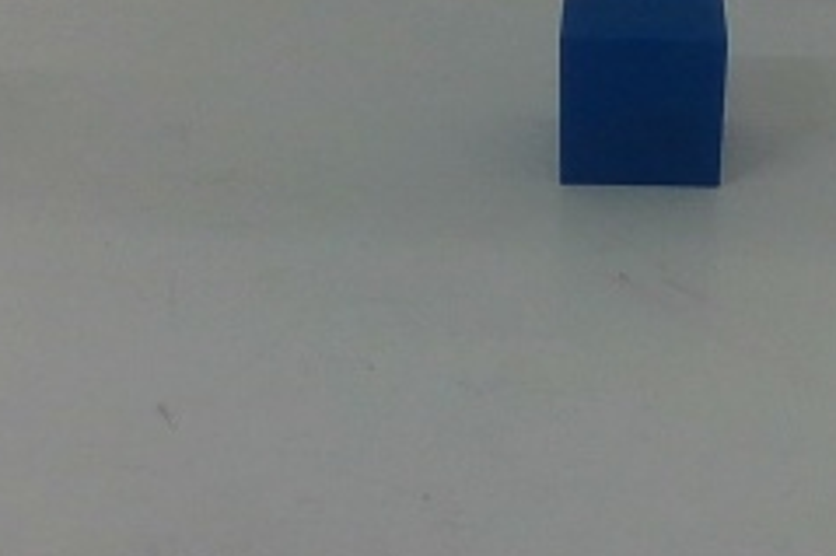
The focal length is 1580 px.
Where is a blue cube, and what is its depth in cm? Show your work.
Position in the image: (641, 22)
Edge pixels: (561, 82), (725, 82)
Span in pixels = 725 - 561 = 164 px
True span: about 4.9 cm
Depth = focal length * true span / span in pixels = 1580 * 4.9 / 164 = 47.2 cm
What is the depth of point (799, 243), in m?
0.471
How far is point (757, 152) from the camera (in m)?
0.521
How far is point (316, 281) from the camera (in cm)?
44.7
